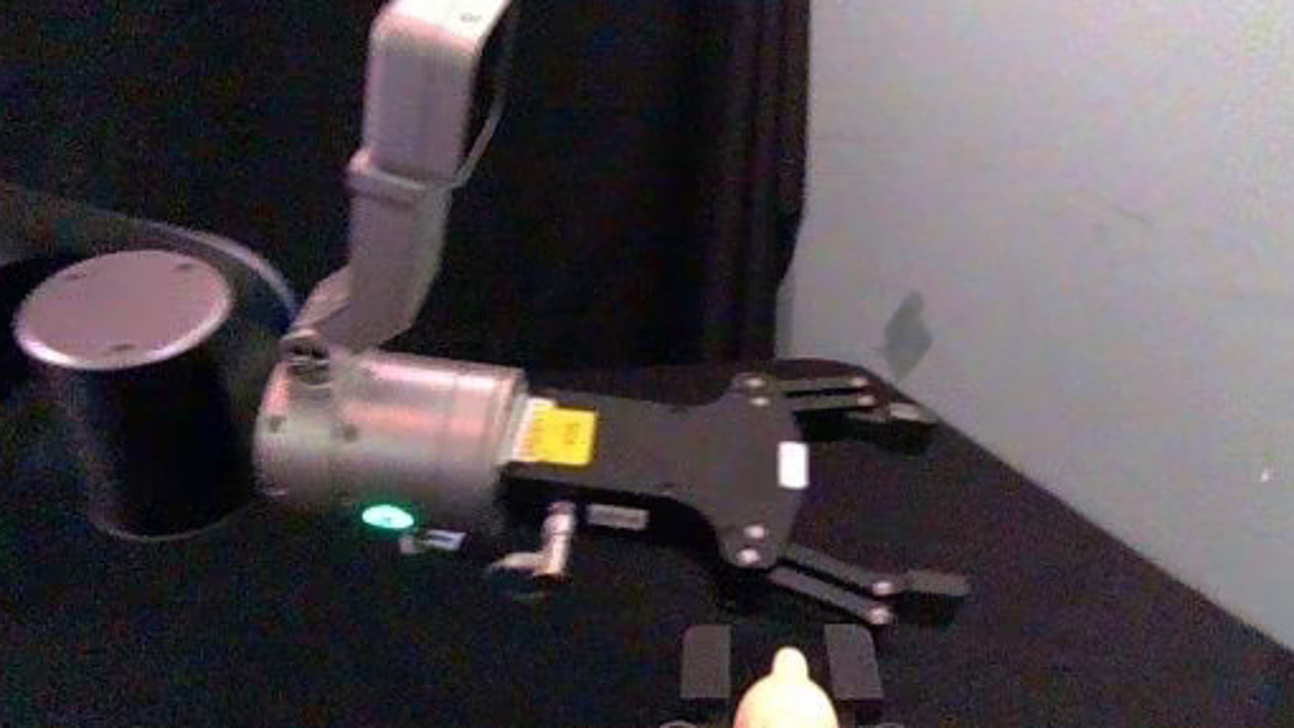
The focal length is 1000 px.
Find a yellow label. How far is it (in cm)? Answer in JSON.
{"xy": [559, 435], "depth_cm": 32.7}
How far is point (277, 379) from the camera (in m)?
0.306
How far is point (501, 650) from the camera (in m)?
0.440
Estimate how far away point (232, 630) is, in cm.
43.2
